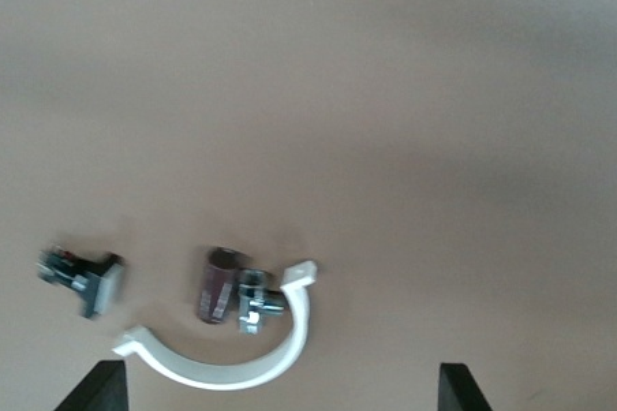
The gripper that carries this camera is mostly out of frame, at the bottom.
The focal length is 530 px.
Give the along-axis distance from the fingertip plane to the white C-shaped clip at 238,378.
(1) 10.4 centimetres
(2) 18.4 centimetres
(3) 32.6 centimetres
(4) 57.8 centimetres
3
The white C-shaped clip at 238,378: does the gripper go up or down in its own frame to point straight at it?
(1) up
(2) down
2
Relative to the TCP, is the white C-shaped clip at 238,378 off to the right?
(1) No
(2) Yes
1
